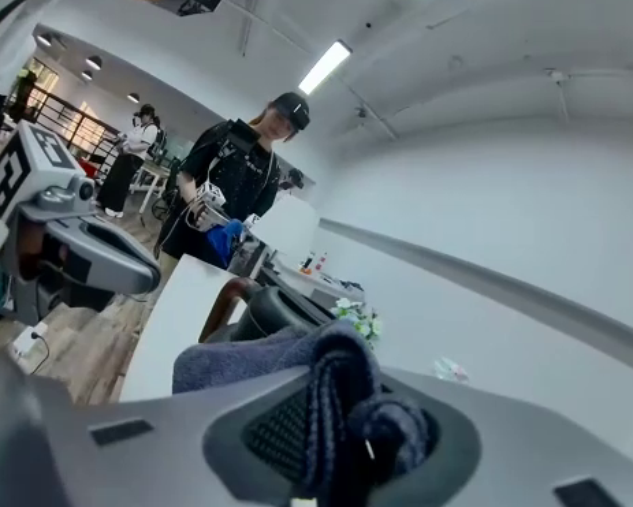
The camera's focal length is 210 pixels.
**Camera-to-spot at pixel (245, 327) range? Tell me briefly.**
Estimated at 14.7 cm.

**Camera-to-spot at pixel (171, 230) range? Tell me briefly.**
Estimated at 76.7 cm.

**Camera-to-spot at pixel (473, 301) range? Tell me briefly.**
Estimated at 126.6 cm.

